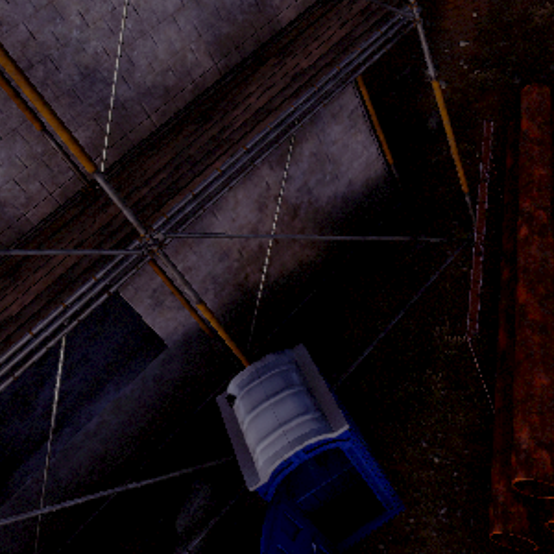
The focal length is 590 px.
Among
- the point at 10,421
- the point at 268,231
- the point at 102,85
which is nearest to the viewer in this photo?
the point at 102,85

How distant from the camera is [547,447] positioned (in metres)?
6.47

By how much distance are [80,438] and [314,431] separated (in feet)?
12.9

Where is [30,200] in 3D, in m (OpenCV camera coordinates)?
(-2.77, -0.90, 6.57)

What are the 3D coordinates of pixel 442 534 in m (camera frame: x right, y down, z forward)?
(1.89, 2.86, 7.38)

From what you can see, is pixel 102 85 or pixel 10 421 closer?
pixel 102 85

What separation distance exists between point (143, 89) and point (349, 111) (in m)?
3.48

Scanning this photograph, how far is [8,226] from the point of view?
6.56 meters

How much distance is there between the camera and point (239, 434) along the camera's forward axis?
6569mm

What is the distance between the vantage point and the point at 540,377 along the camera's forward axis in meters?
6.88

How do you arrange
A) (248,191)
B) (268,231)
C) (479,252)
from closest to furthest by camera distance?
(479,252)
(248,191)
(268,231)

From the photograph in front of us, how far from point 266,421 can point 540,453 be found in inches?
111

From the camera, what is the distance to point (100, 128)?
6.65 m

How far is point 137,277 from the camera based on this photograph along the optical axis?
7.89 m

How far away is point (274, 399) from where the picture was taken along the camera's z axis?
20.9ft

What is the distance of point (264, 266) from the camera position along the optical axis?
353 inches

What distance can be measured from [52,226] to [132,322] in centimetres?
466

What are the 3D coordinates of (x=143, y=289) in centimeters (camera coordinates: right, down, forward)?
(-179, 9, 803)

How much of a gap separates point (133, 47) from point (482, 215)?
15.5 feet

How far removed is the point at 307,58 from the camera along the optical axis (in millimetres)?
6608

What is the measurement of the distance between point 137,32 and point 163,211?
2241 millimetres

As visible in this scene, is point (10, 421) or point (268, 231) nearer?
point (268, 231)

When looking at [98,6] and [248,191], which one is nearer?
[98,6]
